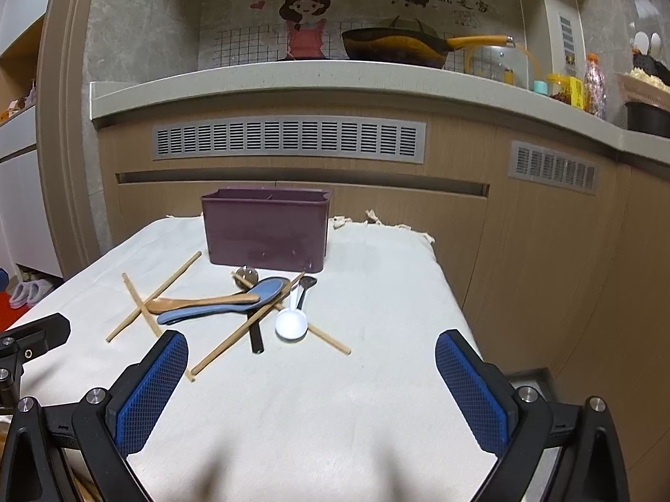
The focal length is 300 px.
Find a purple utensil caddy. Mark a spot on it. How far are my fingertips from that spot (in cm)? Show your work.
Where the fingertips would meet: pixel (314, 326), depth ≈ 12.9 cm
Purple utensil caddy: pixel (256, 227), depth ≈ 40.7 cm
Ahead = object depth - fingertip depth = 40.7 - 12.9 = 27.8 cm
Right of the fingertips ≈ -7.9 cm
Down from the fingertips ≈ -6.1 cm
Distance = sqrt(ahead^2 + right^2 + down^2) = sqrt(27.8^2 + (-7.9)^2 + (-6.1)^2) = 29.5 cm
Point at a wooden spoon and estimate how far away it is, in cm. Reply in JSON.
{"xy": [160, 305], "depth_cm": 32.3}
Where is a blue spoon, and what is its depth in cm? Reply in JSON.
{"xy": [269, 288], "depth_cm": 34.4}
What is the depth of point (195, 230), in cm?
56.8
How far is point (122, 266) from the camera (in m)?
0.42
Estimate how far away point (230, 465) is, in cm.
15.8
